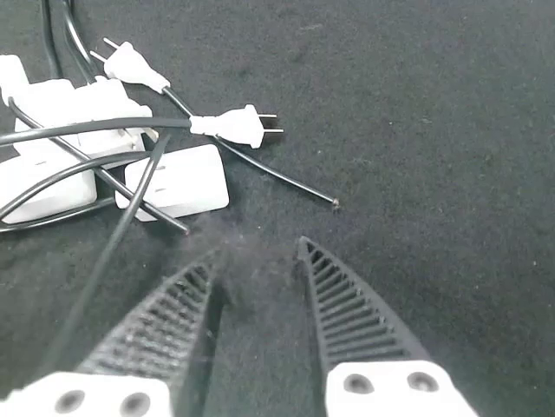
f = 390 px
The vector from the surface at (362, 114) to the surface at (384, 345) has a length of 17.1 cm.
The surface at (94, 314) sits 18.8 cm from the camera.
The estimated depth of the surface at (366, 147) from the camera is 22.6 cm.
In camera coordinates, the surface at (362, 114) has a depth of 23.7 cm.
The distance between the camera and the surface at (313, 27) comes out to 27.0 cm.
